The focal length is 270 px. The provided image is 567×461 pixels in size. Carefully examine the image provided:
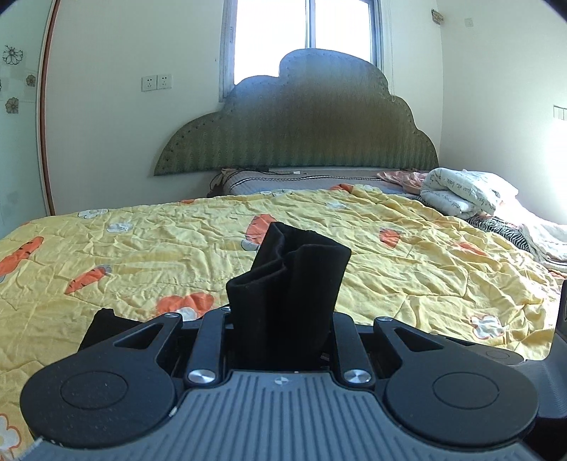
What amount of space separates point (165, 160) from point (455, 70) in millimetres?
2324

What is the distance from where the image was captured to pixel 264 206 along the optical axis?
2.341ft

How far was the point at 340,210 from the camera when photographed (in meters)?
0.672

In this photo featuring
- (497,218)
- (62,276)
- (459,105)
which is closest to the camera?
(62,276)

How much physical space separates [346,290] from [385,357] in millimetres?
287

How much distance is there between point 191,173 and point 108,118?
601 mm

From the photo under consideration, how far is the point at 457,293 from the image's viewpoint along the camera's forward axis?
33.0 cm

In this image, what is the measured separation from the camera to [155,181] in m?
1.351

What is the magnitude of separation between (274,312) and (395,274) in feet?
1.183

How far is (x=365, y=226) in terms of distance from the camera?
1.884ft

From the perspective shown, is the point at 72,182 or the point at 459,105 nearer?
the point at 72,182

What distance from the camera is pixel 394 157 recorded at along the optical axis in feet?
5.773

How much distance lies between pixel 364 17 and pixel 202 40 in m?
1.170

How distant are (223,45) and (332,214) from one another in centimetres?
125.8

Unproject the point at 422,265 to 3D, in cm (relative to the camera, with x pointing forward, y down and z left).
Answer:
(40.3, 4.7, -24.3)

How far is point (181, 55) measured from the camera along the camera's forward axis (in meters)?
1.136

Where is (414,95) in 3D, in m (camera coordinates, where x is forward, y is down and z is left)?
(1.656, -1.111, -1.056)

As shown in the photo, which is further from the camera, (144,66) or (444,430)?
(144,66)

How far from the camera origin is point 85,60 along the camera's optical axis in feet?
3.043

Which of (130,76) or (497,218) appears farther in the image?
(130,76)

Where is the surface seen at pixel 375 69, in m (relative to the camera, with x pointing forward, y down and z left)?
(1.458, -1.150, -0.654)

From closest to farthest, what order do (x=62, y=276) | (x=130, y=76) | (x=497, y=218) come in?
(x=62, y=276)
(x=497, y=218)
(x=130, y=76)

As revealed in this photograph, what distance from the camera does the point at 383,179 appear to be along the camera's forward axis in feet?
4.534
